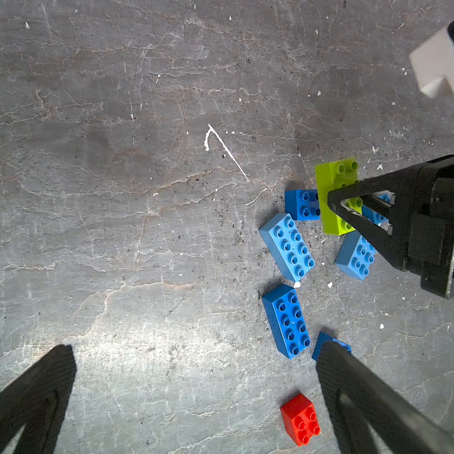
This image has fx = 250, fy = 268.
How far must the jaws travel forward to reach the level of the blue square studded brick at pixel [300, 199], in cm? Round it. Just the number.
19
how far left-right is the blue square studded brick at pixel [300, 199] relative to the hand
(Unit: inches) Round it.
right: 4
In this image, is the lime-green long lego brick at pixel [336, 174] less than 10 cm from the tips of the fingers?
No
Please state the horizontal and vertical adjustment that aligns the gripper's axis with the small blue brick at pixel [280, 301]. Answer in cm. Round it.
right: 9; down: 10
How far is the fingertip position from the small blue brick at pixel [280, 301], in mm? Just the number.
189
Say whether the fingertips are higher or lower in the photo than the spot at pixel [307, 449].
Higher
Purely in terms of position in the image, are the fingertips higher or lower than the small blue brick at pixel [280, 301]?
Lower
